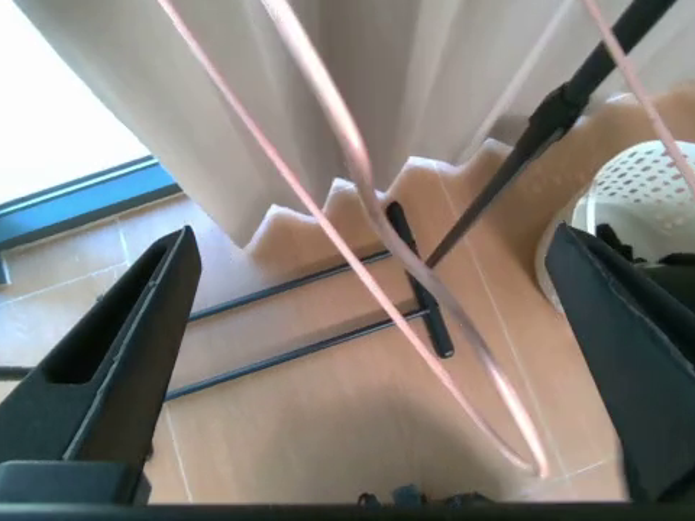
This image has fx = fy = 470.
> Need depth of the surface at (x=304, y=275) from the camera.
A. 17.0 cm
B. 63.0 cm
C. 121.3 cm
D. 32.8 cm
C. 121.3 cm
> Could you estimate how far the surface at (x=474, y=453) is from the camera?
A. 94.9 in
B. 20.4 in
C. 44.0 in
C. 44.0 in
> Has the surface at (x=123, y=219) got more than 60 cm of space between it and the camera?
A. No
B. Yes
B. Yes
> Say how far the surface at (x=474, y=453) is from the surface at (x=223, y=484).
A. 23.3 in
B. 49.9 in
A. 23.3 in
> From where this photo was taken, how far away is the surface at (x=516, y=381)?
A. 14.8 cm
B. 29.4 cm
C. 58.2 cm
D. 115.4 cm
D. 115.4 cm
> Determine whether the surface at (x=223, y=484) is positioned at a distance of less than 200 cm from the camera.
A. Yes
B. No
A. Yes
